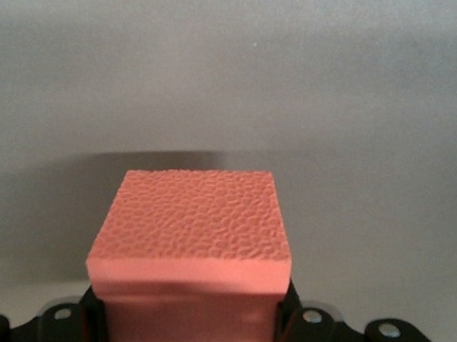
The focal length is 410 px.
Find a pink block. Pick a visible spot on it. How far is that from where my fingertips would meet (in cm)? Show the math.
Where the fingertips would meet: at (197, 291), depth: about 16.4 cm
Pink block: at (190, 255), depth: about 11.9 cm
Forward = object depth - fingertip depth = 11.9 - 16.4 = -4.5 cm
Right of the fingertips: about 0.1 cm
Down from the fingertips: about -2.8 cm
Straight-line distance = sqrt(forward^2 + right^2 + down^2) = sqrt((-4.5)^2 + 0.1^2 + (-2.8)^2) = 5.3 cm
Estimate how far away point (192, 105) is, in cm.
20.2
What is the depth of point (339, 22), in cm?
19.9
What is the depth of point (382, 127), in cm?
21.9
